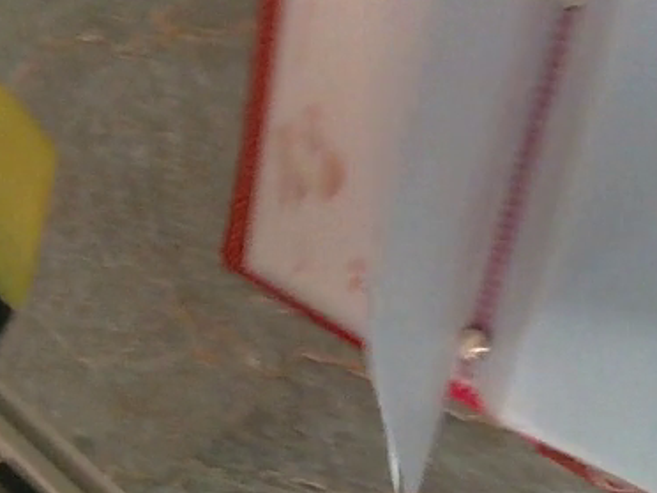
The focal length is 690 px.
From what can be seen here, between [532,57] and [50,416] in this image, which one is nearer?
[532,57]

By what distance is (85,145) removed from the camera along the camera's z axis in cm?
25.5

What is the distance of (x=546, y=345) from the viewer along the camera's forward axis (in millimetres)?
126

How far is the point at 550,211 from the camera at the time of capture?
12.2 cm

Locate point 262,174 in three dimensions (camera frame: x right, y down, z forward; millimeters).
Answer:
(-16, -18, 180)

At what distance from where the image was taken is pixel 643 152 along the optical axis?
10.9cm

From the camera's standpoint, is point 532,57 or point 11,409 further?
point 11,409

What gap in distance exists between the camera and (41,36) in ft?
0.859

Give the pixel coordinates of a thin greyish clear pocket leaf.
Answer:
[445, 186]

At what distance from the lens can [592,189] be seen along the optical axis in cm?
11.6

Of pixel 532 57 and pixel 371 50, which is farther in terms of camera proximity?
pixel 371 50

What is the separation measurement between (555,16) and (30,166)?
90 mm

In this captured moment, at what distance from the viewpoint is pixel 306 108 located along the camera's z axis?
16.4 centimetres

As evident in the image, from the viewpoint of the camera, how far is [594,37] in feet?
0.369

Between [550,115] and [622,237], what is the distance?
0.025 m

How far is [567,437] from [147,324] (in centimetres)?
16.6

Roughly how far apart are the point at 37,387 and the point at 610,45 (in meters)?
0.302

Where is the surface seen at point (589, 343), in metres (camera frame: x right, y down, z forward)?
(0.047, 0.018, 0.121)
